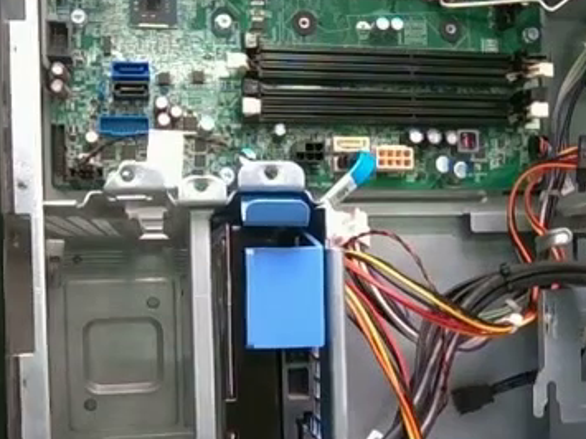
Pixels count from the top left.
Q1. Identify whichever of the surface at column 283, row 5 and the surface at column 334, row 415 lies farther from the camera.
A1. the surface at column 283, row 5

Q2. For this image, determine the depth of the surface at column 131, row 53. Report lengths in centimeters.
A2. 30.3 centimetres

Q3. Is the surface at column 411, row 14 at less than 20 centimetres from the camera? True or false?
A3. false

Q4. What's the additional depth of the surface at column 484, row 231 compared with the surface at column 365, row 271? Report lengths in centimeters.
A4. 5.6 centimetres

Q5. How far away from the viewer does the surface at column 220, row 395 sit? Report lengths in centimeters.
A5. 17.0 centimetres

Q6. How far is the surface at column 283, row 5 located from the surface at column 365, row 271? Report lengths in centimeters.
A6. 13.4 centimetres

